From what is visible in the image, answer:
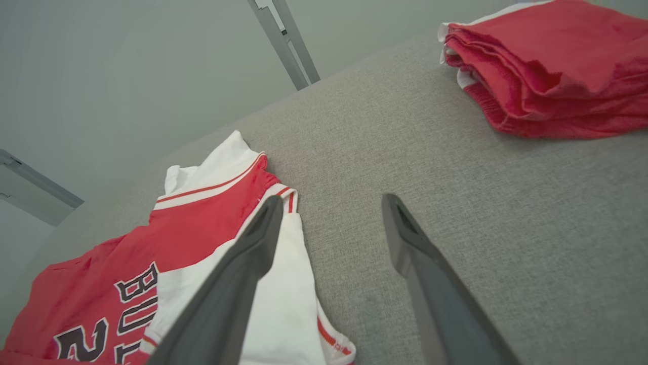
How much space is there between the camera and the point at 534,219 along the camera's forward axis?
0.146 meters

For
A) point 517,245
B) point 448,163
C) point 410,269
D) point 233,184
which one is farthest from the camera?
point 233,184

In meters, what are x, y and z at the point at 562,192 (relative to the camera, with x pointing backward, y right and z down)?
(-0.148, 0.145, 0.007)

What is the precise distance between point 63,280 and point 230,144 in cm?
27.8

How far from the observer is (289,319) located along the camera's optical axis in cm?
16.0

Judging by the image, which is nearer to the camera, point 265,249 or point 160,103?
point 265,249

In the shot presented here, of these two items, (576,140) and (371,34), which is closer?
(576,140)

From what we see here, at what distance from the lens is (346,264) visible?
17.6cm

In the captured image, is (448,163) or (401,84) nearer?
(448,163)

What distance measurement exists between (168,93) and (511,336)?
874 millimetres

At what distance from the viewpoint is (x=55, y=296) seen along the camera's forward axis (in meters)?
0.287

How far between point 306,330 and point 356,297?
0.037m

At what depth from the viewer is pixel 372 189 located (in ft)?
0.671

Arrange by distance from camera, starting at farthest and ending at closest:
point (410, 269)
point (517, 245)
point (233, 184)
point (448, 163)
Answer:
point (233, 184), point (448, 163), point (517, 245), point (410, 269)

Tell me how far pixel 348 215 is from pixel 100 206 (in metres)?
0.510

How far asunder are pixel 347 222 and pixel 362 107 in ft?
0.503

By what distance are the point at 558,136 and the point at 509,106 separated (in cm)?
4.4

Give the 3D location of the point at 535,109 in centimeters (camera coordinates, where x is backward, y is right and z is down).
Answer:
(-15.0, 13.0, -4.3)

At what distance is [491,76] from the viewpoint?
17.3 centimetres

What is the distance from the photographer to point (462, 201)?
17.0 cm

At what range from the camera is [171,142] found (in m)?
0.819

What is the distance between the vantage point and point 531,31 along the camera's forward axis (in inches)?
7.57

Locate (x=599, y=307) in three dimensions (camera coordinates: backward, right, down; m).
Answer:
(-0.113, 0.133, 0.062)
